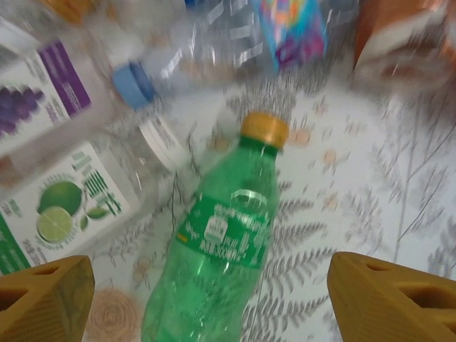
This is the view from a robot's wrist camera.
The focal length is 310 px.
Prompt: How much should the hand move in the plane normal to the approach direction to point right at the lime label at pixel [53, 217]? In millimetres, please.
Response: You'd move 99 mm to the left and 46 mm down.

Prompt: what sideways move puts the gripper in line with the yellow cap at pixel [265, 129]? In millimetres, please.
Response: From here, 34 mm to the right.

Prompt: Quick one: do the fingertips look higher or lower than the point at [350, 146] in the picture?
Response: The fingertips are lower in the picture.

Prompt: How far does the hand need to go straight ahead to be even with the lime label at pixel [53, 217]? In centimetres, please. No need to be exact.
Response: Something like 9 cm.

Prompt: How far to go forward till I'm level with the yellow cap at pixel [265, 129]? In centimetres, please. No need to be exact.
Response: About 10 cm along the axis.

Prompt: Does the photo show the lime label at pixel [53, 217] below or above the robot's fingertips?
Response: The lime label at pixel [53, 217] appears above the robot's fingertips in the photo.

